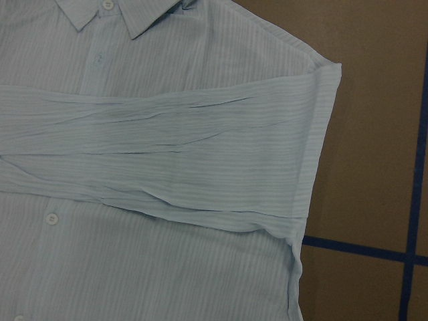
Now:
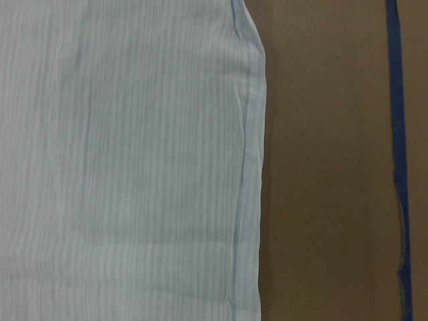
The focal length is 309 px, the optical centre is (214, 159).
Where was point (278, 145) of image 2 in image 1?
out of view
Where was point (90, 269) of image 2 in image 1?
out of view
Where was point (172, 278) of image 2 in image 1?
out of view
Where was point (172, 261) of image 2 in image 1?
out of view
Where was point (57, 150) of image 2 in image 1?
out of view
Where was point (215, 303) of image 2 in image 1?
out of view
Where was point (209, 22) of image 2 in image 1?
[270, 304]
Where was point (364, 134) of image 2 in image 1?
out of view
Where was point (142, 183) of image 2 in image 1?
out of view
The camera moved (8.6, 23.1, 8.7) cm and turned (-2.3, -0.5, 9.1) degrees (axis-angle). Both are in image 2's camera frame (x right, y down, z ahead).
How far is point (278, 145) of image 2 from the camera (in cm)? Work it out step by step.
Same point in image 1: out of view, so can't triangulate
Depth ≈ 22.8 cm
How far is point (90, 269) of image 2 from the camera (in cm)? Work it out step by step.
Same point in image 1: out of view, so can't triangulate
Depth ≈ 22.1 cm
